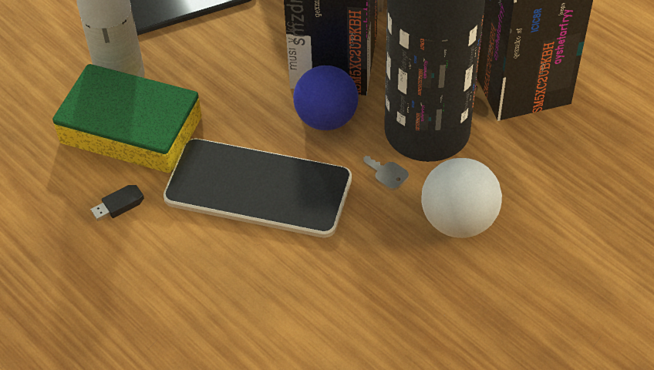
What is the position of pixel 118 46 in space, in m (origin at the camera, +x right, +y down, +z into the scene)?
(-0.182, -0.121, 1.055)

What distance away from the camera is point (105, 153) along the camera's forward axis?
41.32 inches

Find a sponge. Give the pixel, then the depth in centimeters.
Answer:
(128, 117), 103.7 centimeters

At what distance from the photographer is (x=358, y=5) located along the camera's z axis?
1.00 metres

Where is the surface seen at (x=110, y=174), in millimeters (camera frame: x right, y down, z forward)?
(-187, -9, 1042)

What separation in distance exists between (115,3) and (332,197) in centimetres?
24.7

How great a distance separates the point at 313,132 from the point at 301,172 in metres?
0.05

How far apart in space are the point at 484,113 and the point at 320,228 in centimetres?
19.4

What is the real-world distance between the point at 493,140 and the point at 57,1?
446mm

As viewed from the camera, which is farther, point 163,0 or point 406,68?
point 163,0

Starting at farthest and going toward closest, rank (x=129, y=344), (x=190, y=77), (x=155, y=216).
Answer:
1. (x=190, y=77)
2. (x=155, y=216)
3. (x=129, y=344)

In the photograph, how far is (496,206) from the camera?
95.9 centimetres

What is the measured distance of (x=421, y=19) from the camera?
90.8 cm

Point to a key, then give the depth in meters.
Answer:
(388, 173), 1.031 meters

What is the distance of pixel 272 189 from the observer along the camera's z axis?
3.339 ft

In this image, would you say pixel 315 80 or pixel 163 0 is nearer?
pixel 315 80

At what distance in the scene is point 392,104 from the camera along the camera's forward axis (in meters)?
1.01

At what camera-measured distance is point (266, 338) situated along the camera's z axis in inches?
37.00

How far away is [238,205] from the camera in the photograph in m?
1.01
